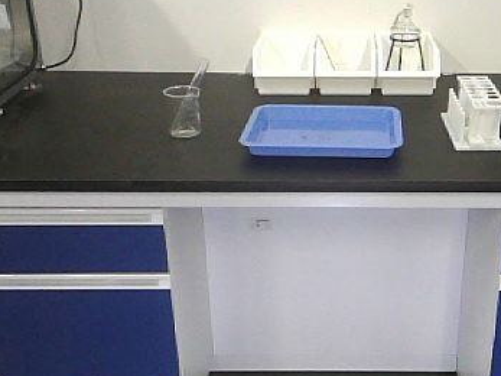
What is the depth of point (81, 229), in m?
1.40
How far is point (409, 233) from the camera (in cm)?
176.7
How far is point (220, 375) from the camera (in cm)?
196.9
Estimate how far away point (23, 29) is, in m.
1.96
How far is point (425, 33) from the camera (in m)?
1.92
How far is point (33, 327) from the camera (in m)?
1.50
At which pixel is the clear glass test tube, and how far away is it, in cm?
(202, 61), 196.9 cm
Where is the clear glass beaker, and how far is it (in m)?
(184, 107), 1.497 m
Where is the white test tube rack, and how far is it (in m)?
(472, 119), 1.473 m
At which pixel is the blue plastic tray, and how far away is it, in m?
(306, 126), 1.624 m
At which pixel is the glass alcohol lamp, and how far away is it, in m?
(404, 33), 1.871 m
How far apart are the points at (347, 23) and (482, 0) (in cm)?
36.9
